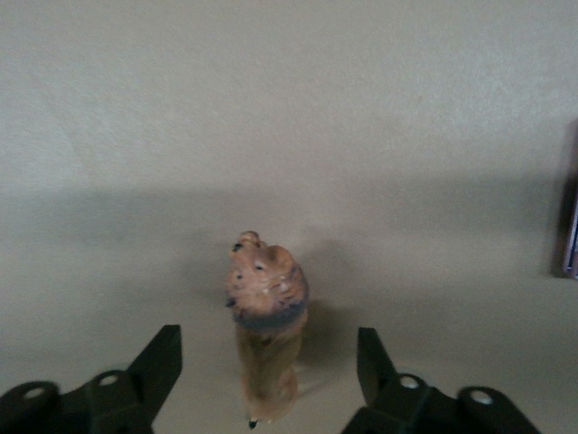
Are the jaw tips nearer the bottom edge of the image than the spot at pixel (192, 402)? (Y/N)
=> N
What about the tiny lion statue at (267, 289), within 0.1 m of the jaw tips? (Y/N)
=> Y
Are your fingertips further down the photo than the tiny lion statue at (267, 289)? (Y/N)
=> Y
